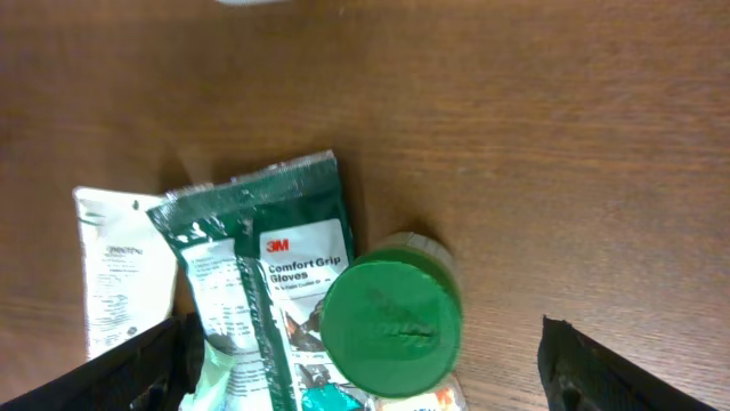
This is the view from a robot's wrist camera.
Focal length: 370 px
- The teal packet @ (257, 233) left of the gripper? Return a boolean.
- True
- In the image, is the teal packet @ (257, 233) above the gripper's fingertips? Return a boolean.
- True
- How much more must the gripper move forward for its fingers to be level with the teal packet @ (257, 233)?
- 156 millimeters
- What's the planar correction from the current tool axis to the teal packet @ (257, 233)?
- 75 millimeters to the left, 56 millimeters down
